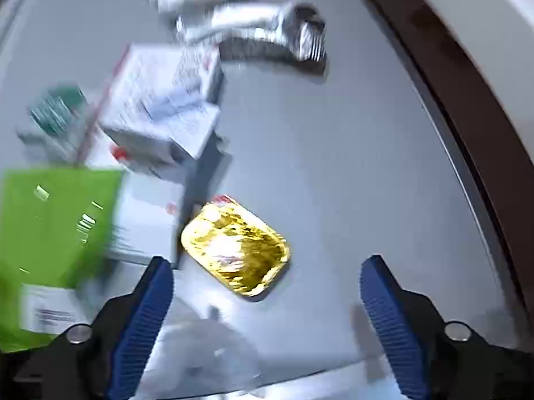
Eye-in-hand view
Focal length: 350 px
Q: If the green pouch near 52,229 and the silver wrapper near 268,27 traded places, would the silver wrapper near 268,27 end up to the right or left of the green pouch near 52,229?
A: left
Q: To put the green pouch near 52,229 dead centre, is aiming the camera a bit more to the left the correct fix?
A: yes
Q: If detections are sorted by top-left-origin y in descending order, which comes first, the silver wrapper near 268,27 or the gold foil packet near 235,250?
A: the gold foil packet
